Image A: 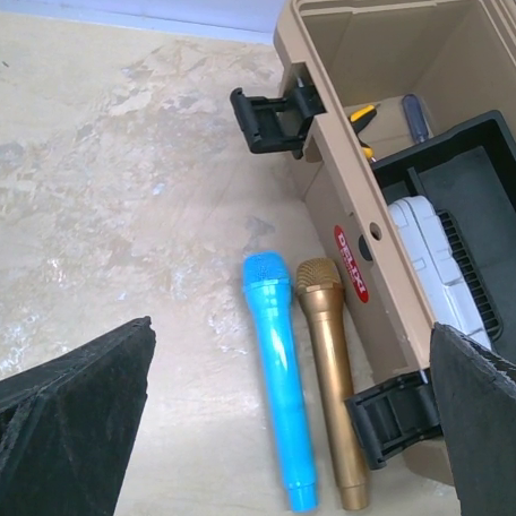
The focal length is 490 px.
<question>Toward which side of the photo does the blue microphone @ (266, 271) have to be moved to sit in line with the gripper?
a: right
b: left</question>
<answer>a: right</answer>
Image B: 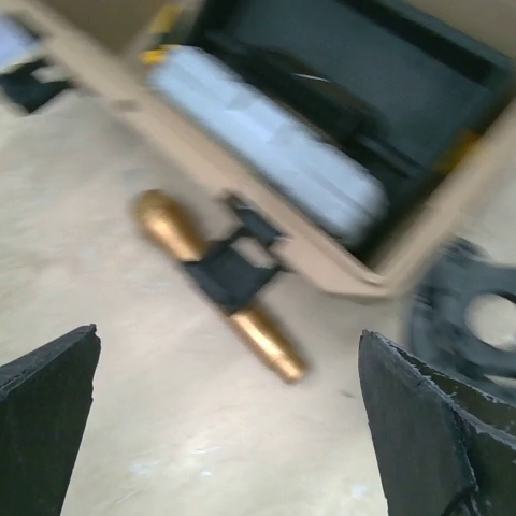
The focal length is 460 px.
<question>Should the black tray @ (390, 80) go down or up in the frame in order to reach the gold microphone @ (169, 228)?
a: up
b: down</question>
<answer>b: down</answer>
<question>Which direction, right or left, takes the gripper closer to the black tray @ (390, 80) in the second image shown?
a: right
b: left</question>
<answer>a: right</answer>
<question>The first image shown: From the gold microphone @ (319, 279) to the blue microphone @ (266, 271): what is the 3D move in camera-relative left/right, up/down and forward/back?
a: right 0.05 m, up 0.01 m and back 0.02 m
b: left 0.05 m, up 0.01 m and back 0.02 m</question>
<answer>b: left 0.05 m, up 0.01 m and back 0.02 m</answer>
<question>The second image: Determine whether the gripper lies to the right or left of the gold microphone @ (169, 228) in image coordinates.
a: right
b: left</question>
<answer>a: right</answer>
